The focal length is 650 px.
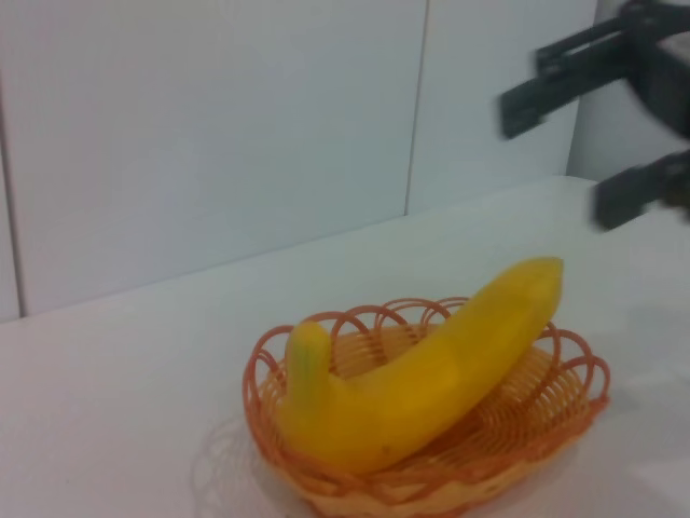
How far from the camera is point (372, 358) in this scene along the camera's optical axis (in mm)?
331

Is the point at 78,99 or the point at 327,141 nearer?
the point at 78,99

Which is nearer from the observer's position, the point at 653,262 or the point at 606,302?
the point at 606,302

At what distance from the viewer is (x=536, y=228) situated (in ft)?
2.160

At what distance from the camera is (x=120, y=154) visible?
1.377 ft

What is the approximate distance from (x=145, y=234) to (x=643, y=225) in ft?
1.667

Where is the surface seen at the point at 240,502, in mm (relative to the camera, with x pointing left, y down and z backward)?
(40, 100, -274)

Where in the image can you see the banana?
(431, 378)

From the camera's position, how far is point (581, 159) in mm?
891

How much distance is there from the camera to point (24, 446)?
30.0 cm

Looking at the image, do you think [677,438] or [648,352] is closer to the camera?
[677,438]

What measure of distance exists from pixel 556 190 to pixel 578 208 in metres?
0.080

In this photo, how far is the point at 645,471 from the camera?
310 millimetres

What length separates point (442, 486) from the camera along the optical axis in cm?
23.3

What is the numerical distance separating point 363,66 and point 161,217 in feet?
0.712

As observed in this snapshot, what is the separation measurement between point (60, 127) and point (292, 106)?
0.180 m

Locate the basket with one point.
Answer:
(539, 426)

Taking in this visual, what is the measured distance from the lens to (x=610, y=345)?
0.427 meters

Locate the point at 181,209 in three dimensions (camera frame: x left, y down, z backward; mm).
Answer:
(111, -37, -466)
